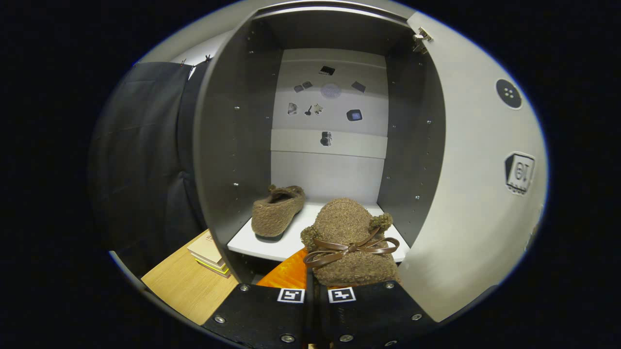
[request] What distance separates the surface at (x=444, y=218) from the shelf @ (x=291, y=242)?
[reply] They're about 25.2 cm apart.
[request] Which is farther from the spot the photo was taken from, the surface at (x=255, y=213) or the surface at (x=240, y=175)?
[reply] The more distant is the surface at (x=240, y=175).
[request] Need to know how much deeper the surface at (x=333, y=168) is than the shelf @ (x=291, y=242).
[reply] Looks like 17.3 cm.
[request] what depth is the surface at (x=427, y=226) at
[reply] 17.7 cm from the camera.
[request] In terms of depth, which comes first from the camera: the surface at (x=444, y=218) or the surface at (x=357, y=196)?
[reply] The surface at (x=444, y=218) is the nearer one.
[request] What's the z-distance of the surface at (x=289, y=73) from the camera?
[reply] Approximately 38.0 cm.
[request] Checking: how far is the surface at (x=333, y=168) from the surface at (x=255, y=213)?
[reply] It comes to 26.8 cm.
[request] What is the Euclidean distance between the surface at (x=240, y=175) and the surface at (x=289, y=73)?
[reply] ~38.8 cm
